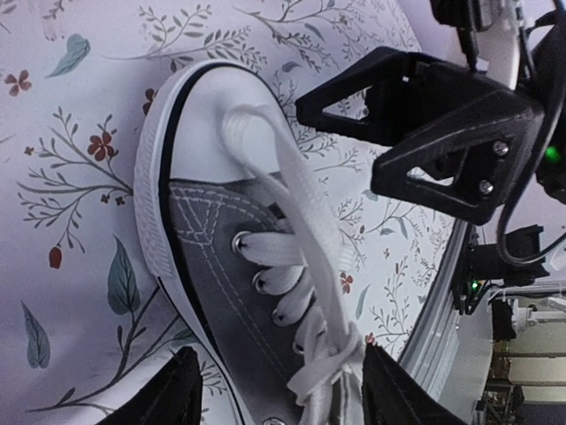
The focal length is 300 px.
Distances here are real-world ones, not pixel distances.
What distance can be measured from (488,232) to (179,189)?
0.73 metres

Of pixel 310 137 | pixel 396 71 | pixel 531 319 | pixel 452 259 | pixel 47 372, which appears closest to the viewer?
pixel 47 372

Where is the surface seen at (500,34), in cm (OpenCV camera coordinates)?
(11.6, -9.1, 11.1)

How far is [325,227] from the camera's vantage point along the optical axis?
3.69 inches

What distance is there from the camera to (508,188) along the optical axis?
0.12 metres

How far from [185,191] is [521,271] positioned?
1.584 feet

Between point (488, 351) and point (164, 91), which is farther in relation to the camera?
point (488, 351)

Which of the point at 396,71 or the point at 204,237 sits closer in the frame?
the point at 204,237

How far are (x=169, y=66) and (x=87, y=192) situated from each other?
0.251ft

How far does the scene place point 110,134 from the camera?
0.12 m

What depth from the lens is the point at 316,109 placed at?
156 millimetres

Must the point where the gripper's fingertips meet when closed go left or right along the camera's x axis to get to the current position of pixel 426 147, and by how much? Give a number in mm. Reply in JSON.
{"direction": "right", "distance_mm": 55}

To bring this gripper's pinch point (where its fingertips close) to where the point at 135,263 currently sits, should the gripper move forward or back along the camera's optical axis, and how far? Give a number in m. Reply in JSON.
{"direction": "forward", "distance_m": 0.023}

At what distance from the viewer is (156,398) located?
0.198 feet

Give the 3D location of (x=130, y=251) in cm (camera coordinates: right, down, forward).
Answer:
(-6.3, 1.8, 11.5)

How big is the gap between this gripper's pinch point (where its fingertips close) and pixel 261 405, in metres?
0.03

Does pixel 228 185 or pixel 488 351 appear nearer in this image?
pixel 228 185

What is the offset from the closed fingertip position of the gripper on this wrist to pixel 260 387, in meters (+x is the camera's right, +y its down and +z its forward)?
(-0.008, 0.017, 0.008)

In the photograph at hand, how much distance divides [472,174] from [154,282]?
0.15 metres

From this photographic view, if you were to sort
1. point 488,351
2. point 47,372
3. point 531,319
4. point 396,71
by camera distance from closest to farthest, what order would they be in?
point 47,372
point 396,71
point 488,351
point 531,319

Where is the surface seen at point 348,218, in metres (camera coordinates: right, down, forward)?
(0.052, 0.008, 0.224)

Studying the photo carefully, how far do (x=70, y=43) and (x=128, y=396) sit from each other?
0.16m

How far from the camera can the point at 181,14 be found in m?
0.14

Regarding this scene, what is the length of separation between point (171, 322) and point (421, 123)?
0.580ft

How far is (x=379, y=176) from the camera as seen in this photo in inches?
4.21

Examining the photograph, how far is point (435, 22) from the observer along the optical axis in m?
0.45

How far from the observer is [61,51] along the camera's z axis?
0.323 feet
